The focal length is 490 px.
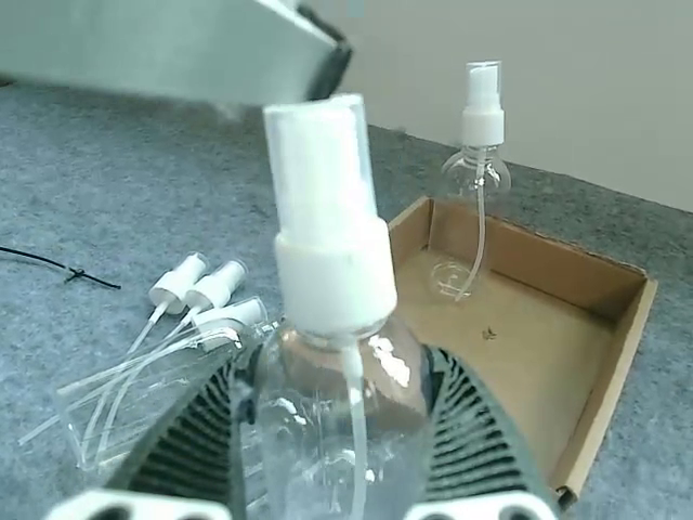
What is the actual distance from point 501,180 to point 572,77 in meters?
0.192

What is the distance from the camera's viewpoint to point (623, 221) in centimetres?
39.3

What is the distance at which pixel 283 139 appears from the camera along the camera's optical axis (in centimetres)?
8.7

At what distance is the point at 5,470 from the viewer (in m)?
0.228

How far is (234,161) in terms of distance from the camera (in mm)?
456

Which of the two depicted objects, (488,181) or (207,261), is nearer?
(488,181)

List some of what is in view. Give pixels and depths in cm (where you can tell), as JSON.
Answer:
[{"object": "clear bottle", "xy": [326, 416]}, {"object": "cardboard box", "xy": [547, 319], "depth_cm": 30.7}]

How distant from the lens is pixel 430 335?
295 millimetres

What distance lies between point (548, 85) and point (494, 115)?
0.201 meters

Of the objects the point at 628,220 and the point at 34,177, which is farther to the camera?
the point at 34,177

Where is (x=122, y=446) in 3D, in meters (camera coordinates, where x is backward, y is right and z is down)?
(-0.238, -0.114, 0.090)

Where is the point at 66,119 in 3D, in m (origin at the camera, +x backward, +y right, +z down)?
(-0.520, -0.310, -0.150)

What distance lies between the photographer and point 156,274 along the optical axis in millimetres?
335

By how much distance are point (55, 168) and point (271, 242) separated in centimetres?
23.1

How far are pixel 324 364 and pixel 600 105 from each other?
38.9cm

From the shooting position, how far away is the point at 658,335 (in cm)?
30.0

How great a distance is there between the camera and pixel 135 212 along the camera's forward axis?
391 mm

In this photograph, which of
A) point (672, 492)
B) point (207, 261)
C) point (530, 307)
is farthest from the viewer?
point (207, 261)
